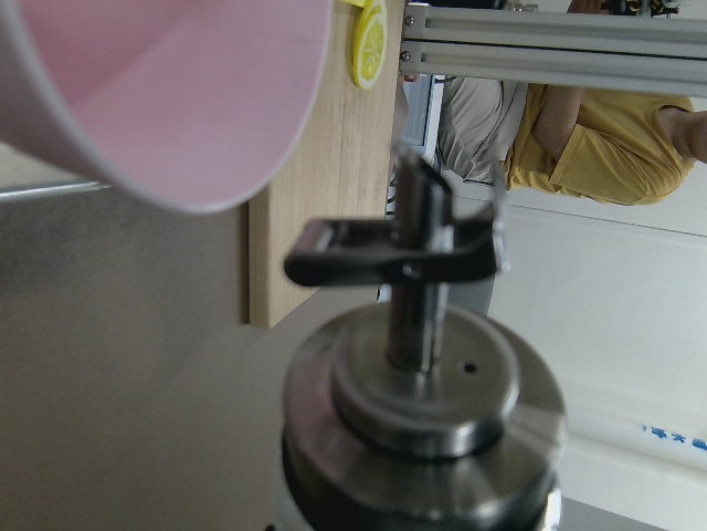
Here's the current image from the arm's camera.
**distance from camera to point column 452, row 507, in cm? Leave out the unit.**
14

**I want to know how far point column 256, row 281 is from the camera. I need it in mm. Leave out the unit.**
341

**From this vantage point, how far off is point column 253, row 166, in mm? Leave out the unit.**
102

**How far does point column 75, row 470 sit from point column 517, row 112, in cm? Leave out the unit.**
139

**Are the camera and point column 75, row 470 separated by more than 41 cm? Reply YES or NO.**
NO.

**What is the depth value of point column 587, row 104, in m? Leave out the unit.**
1.32

